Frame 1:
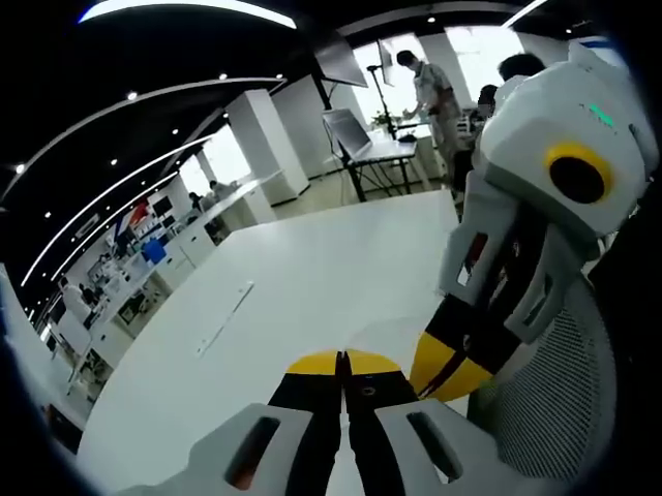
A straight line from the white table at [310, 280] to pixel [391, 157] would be 54.7cm long.
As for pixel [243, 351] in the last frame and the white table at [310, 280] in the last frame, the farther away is the white table at [310, 280] in the last frame.
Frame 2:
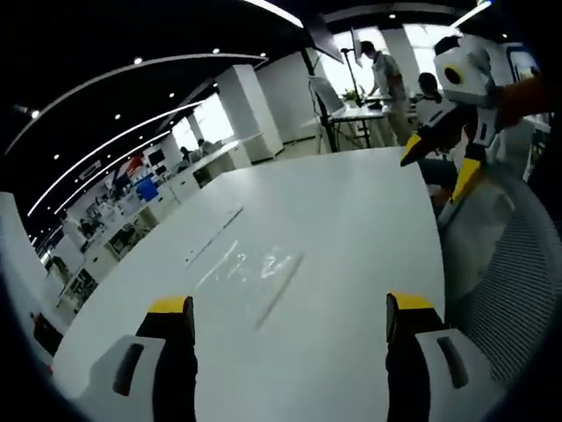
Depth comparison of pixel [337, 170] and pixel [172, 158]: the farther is pixel [172, 158].
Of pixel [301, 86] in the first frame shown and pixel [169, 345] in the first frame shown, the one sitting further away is pixel [301, 86] in the first frame shown.
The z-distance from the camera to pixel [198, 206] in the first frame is 352.9cm.
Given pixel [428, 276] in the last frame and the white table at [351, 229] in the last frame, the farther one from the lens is the white table at [351, 229] in the last frame.
